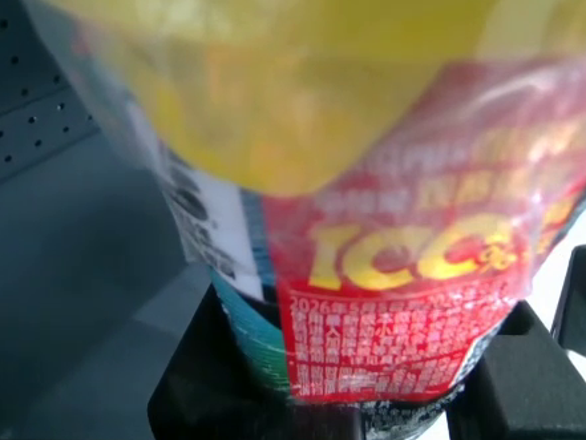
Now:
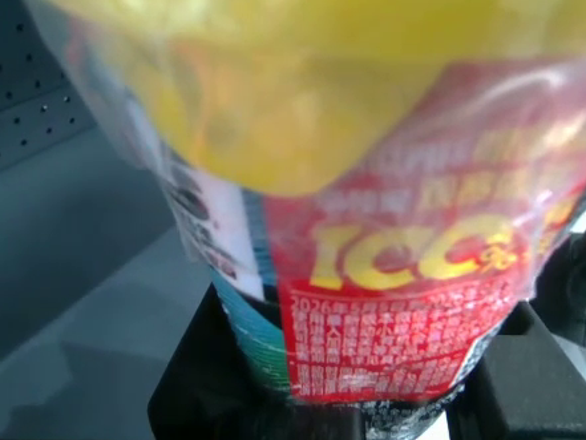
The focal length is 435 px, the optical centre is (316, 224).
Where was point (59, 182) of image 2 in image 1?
[77, 190]
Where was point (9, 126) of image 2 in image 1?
[23, 127]
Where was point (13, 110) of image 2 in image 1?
[28, 109]
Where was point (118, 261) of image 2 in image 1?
[148, 285]
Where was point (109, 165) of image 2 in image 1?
[132, 169]
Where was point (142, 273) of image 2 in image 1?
[175, 299]
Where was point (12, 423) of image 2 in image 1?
out of view
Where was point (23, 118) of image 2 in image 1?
[38, 117]
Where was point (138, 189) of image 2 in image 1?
[165, 198]
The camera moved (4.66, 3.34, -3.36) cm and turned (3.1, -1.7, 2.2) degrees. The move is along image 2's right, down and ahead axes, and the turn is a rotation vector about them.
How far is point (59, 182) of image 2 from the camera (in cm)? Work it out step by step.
Match in image 1: (77, 190)
Lens distortion: small
Corrected for the turn = (77, 190) rotated by (-3.1, 1.7, -2.2) degrees = (93, 223)
Parallax in y = 223 − 182 = 41 px
Pixels from centre = 223 − 224 = -1 px
Depth = (focal length × move down − pixels from centre × move ahead) ÷ parallax = (435 × 3.34 − (-1) × (-3.36)) ÷ 41 = (1452.9 − 3.36) ÷ 41 = 1449.54 ÷ 41 = 35.4 cm
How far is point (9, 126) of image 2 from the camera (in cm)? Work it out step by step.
Match in image 1: (23, 127)
Lens distortion: small
Corrected for the turn = (23, 127) rotated by (-3.1, 1.7, -2.2) degrees = (41, 164)
Parallax in y = 164 − 126 = 38 px
Pixels from centre = 164 − 224 = -60 px
Depth = (focal length × move down − pixels from centre × move ahead) ÷ parallax = (435 × 3.34 − (-60) × (-3.36)) ÷ 38 = (1452.9 − 201.6) ÷ 38 = 1251.3 ÷ 38 = 32.9 cm
